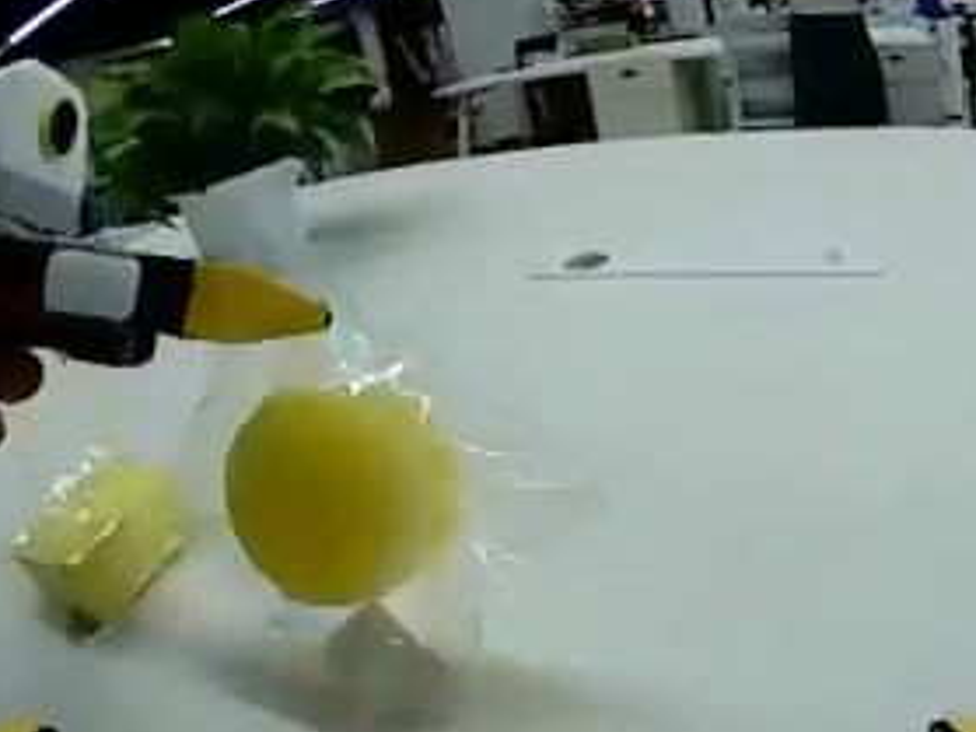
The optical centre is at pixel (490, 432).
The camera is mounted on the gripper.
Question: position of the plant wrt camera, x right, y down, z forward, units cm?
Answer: (-27.2, -35.7, 74.1)

